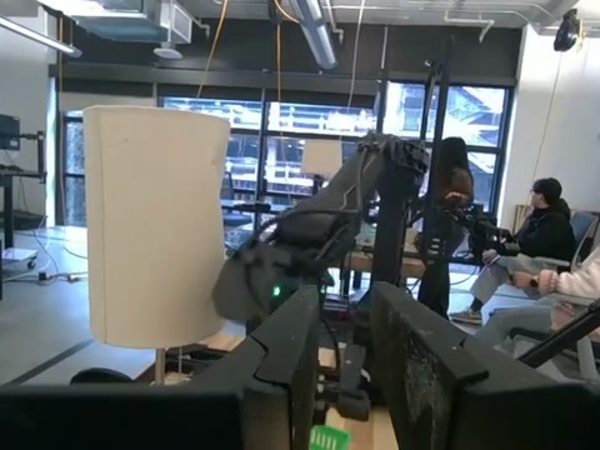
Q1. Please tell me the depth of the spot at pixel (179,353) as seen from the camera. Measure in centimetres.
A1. ~74 cm.

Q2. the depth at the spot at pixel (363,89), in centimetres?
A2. ~449 cm.

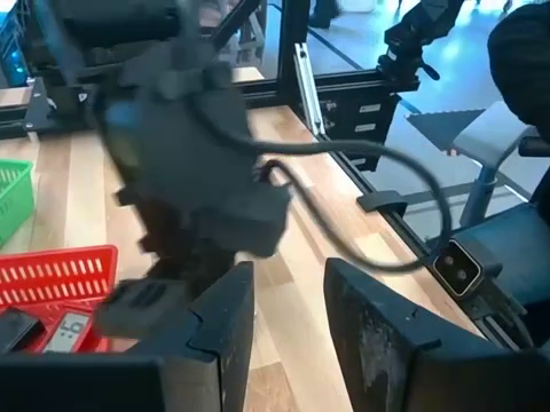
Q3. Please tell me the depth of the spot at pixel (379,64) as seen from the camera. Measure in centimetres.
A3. ~76 cm.

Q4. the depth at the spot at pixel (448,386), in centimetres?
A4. ~5 cm.

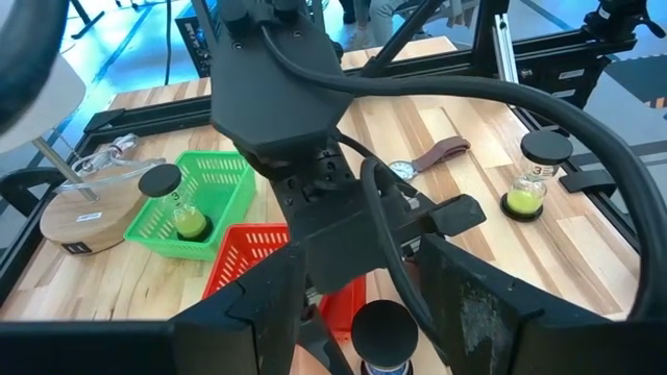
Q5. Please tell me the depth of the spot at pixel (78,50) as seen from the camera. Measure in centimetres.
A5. ~332 cm.

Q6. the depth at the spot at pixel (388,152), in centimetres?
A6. ~51 cm.

